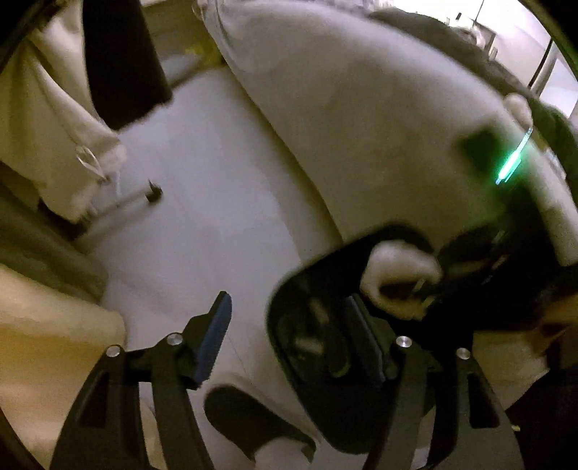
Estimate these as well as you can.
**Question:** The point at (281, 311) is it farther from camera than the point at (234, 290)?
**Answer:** no

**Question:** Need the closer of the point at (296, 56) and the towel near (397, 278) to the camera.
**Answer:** the towel near (397, 278)

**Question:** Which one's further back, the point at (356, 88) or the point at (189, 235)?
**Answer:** the point at (189, 235)

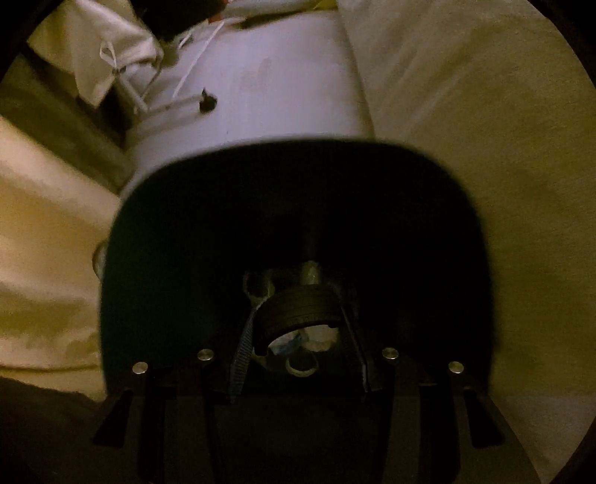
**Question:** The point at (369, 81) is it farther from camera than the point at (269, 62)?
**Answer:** no

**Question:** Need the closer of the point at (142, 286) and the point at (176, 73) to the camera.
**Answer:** the point at (142, 286)

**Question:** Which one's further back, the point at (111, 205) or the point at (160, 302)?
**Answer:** the point at (111, 205)

